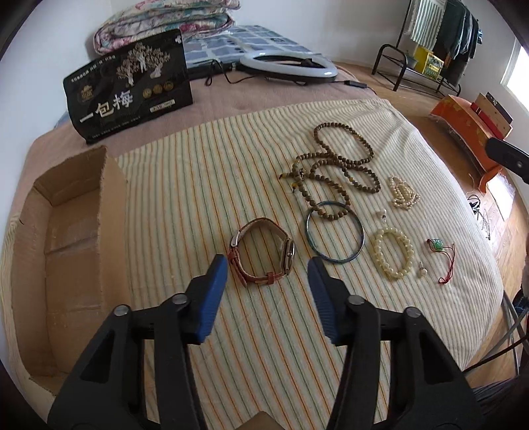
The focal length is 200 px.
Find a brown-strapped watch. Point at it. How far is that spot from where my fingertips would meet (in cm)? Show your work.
Where the fingertips would meet: pixel (264, 262), depth ≈ 13.1 cm
Brown-strapped watch: pixel (287, 250), depth ≈ 17.2 cm
Ahead = object depth − fingertip depth = 17.2 − 13.1 = 4.1 cm
Right of the fingertips ≈ 1.9 cm
Down from the fingertips ≈ 0.1 cm
Total distance = √(ahead² + right² + down²) = √(4.1² + 1.9² + 0.1²) = 4.5 cm
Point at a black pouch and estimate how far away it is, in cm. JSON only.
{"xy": [138, 82], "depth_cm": 24.7}
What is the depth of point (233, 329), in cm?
15.0
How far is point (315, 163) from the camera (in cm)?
24.4
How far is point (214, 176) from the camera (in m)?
0.23
